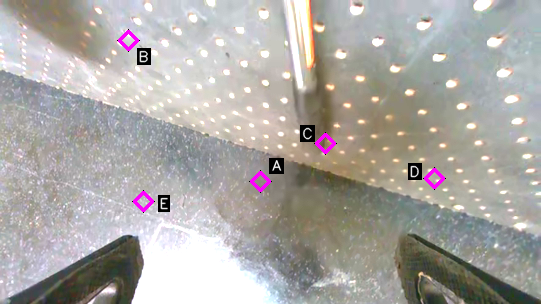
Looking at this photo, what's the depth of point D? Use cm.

roughly 21.3 centimetres

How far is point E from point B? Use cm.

roughly 15.4 centimetres

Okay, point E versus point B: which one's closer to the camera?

point B

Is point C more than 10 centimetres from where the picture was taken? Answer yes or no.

yes

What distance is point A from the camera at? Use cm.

roughly 27.1 centimetres

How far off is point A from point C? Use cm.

roughly 8.1 centimetres

